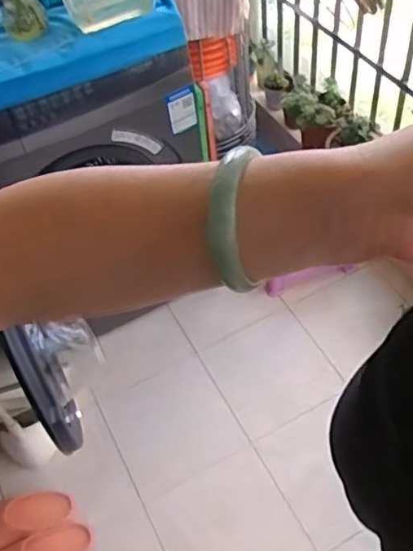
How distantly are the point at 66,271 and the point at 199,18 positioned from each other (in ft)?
4.72

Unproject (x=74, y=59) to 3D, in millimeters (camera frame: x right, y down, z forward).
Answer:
(-246, -403, 1102)

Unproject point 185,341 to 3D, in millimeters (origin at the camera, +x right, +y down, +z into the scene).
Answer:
(-59, 188, 1678)

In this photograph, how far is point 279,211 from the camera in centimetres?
24.5

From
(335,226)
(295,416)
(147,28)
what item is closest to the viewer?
(335,226)

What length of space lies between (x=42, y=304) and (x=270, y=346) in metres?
1.38

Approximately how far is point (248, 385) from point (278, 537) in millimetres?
385

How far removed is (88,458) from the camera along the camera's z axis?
1.51 metres

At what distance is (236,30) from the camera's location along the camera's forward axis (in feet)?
5.21

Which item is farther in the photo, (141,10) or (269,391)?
(269,391)

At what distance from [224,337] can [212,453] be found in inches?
13.40

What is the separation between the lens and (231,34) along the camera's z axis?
1.60m

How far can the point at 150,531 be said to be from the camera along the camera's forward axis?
4.595 ft

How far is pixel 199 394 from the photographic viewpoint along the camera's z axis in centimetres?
159.4

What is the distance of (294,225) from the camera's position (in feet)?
0.80

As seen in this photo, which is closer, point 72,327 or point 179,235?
point 179,235

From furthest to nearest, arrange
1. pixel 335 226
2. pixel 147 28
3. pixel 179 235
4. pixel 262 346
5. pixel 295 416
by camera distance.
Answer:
1. pixel 262 346
2. pixel 295 416
3. pixel 147 28
4. pixel 179 235
5. pixel 335 226

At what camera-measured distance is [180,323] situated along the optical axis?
1.74 meters

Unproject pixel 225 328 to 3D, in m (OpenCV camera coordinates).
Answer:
(0.055, 0.152, 1.716)

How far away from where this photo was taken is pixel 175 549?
1.37m

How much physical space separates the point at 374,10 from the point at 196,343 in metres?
1.01

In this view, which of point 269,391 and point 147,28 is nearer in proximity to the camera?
point 147,28

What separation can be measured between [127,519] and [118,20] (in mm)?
1117
